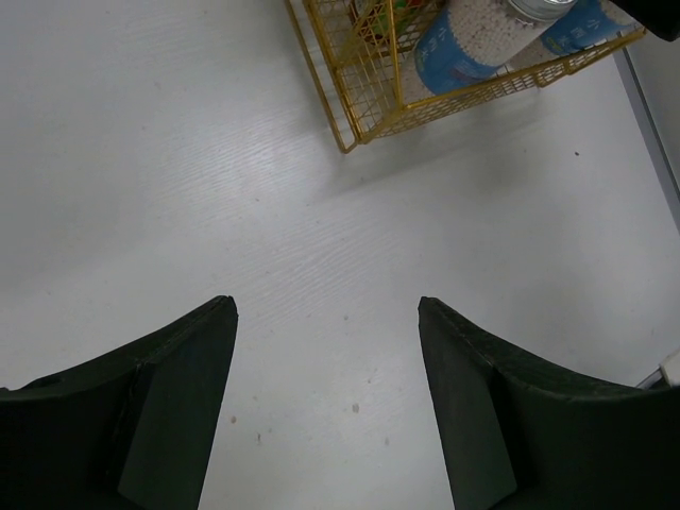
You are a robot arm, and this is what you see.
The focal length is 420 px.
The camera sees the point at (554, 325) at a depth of 45.7 centimeters.
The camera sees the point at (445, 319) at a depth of 11.5 centimeters.
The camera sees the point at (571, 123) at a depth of 47.6 centimeters.
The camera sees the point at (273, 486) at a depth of 35.8 centimeters.
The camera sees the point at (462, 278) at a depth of 42.3 centimeters.
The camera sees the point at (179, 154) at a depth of 34.3 centimeters.
